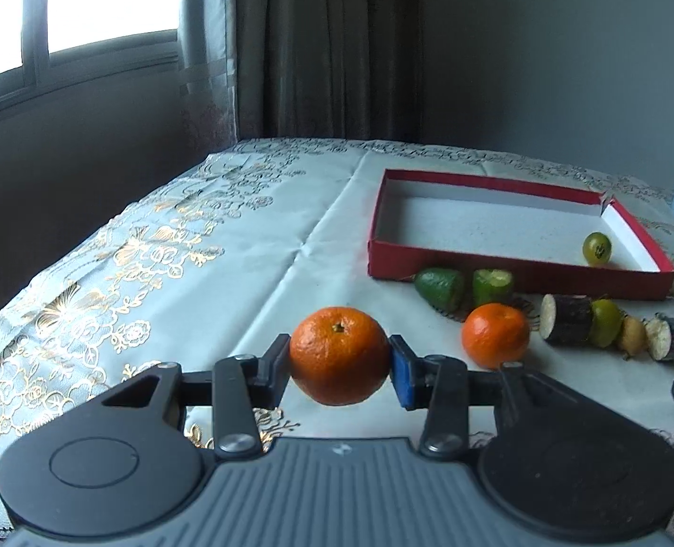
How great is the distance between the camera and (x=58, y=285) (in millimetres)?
278

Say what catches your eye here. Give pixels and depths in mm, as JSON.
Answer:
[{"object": "red box", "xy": [516, 274], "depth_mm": 255}, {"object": "orange tangerine", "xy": [340, 349], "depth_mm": 125}]

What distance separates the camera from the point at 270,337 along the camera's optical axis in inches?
9.30

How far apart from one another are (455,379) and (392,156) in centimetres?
52.9

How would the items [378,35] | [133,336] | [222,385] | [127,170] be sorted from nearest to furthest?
[222,385], [133,336], [127,170], [378,35]

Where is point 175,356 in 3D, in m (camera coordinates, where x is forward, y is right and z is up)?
(0.218, -0.109, -0.057)

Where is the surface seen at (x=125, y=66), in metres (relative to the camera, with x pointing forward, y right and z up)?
(0.605, -0.495, 0.471)

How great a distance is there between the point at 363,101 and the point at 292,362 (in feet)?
3.273

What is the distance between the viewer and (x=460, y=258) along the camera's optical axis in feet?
0.845

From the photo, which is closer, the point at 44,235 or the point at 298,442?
the point at 298,442

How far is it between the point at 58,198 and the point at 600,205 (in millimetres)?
1011

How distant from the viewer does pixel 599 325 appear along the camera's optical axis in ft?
0.653

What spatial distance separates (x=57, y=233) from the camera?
24.40 inches

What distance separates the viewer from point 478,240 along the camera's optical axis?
335 mm

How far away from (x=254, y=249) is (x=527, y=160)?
1.808ft

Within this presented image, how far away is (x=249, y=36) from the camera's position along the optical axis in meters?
0.622

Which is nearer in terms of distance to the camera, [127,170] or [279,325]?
[279,325]

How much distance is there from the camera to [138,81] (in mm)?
648
